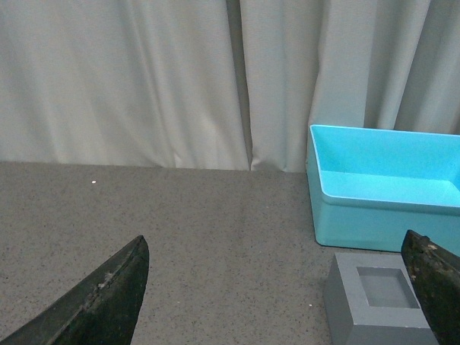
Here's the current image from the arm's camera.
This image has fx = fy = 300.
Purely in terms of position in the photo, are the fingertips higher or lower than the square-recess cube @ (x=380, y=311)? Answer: higher
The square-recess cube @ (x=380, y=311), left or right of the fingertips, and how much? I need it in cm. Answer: right by 12.4 cm
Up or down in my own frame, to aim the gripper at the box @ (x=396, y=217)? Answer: down
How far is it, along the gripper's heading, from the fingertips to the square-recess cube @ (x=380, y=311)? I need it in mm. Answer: approx. 114 mm
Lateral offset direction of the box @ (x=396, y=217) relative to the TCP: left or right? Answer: right
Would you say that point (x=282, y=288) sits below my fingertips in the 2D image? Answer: yes
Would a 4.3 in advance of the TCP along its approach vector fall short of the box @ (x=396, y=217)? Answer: yes
